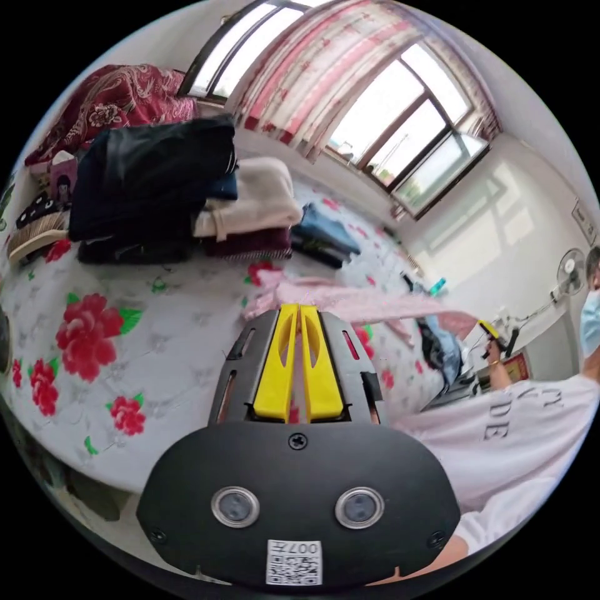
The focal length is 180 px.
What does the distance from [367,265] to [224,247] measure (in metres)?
0.87

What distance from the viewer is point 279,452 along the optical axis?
4.3 centimetres

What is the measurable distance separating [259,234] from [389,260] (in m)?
1.27

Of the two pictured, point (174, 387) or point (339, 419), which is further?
point (174, 387)

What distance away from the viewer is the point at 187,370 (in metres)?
0.29

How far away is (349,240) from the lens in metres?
0.71

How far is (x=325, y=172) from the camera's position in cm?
140.3

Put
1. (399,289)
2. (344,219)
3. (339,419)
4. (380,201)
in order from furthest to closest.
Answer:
1. (380,201)
2. (344,219)
3. (399,289)
4. (339,419)

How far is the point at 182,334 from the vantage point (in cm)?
32.5

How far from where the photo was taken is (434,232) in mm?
1689

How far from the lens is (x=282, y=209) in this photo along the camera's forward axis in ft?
1.30

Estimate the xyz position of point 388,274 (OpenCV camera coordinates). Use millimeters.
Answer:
(619, -214, 1146)

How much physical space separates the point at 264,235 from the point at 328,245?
308 mm

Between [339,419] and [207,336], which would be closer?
[339,419]

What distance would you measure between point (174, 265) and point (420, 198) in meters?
2.44

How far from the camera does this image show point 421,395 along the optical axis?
0.62m

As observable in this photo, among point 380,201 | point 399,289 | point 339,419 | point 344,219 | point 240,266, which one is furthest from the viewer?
point 380,201

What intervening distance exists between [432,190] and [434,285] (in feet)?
3.81

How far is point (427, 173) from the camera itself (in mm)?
1444

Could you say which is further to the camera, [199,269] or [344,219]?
[344,219]

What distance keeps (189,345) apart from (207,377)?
0.08 m

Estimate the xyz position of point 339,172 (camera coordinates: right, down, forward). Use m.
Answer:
(0.374, -1.301, 1.423)

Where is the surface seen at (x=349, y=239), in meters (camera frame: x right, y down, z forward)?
(0.209, -0.284, 0.718)
